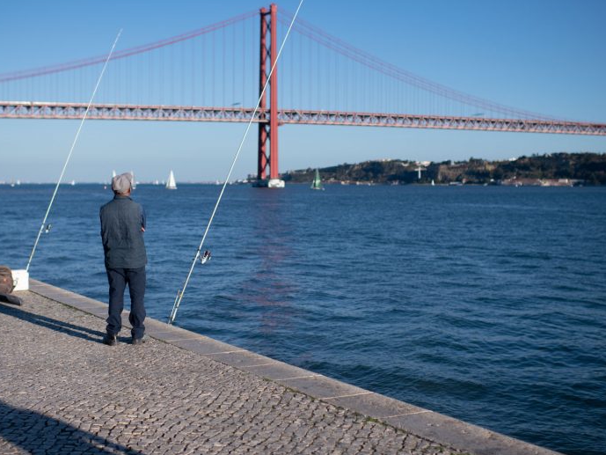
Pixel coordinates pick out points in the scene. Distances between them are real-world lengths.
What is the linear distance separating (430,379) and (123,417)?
3.96m

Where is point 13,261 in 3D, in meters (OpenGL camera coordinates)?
(-7.26, -0.86, -17.47)

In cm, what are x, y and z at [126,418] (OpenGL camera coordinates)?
(-101, -109, -398)

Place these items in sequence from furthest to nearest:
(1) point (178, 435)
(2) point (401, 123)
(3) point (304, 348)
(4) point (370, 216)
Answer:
(2) point (401, 123) → (4) point (370, 216) → (3) point (304, 348) → (1) point (178, 435)

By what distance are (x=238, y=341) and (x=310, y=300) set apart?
3298mm

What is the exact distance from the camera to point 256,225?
32.3m

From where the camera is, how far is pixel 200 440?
12.0 ft

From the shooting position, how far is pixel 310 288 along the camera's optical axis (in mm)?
13413

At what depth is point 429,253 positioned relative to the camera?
67.7ft

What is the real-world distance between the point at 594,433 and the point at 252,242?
1836cm

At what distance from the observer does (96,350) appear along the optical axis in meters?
5.63

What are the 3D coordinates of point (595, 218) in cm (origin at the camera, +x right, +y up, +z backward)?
(1608, 47, -3978)

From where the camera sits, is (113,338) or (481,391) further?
(481,391)

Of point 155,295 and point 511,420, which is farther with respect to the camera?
point 155,295

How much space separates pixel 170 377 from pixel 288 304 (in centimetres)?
666

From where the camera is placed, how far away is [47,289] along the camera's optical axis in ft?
28.5

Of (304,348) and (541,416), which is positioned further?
(304,348)

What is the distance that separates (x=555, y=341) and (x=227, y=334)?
4.22m

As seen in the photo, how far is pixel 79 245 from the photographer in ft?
72.9

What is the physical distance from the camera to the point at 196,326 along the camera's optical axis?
965 centimetres

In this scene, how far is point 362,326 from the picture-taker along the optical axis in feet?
31.9

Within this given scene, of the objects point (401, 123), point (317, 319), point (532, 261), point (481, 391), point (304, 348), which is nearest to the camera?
point (481, 391)

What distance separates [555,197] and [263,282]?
72.5m
